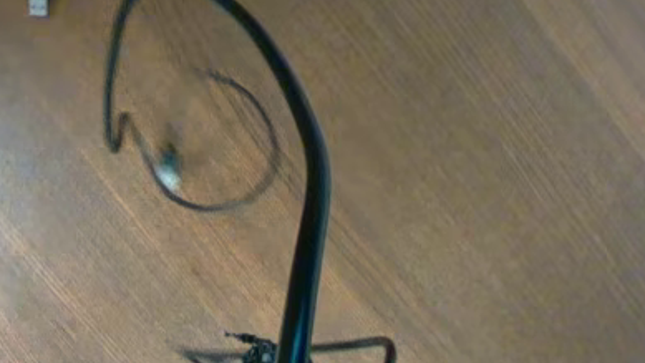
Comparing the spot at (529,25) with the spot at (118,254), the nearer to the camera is the spot at (118,254).
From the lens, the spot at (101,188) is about 395 mm away.
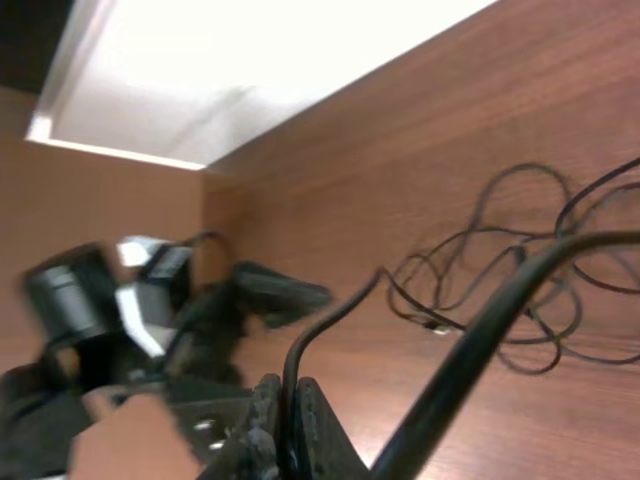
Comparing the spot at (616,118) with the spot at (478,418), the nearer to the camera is the spot at (616,118).
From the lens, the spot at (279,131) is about 856 mm away.
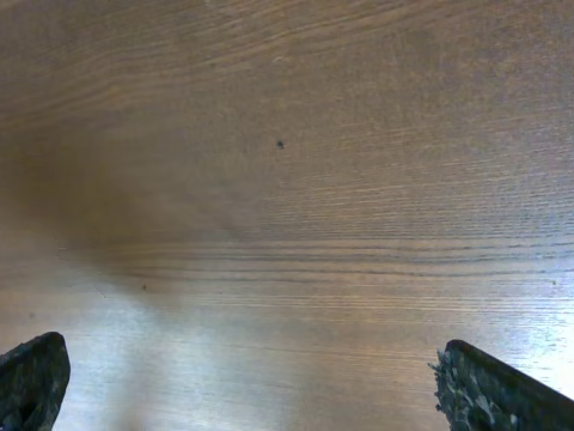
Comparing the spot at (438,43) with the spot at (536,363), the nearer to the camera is the spot at (438,43).
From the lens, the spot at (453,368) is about 92 mm away.
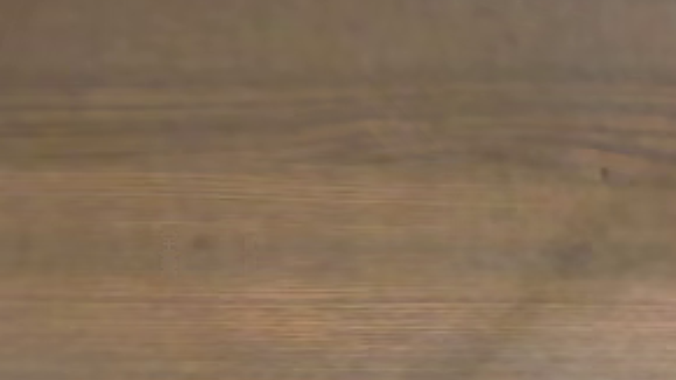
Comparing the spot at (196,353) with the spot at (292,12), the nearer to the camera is the spot at (196,353).
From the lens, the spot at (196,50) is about 340 mm away.
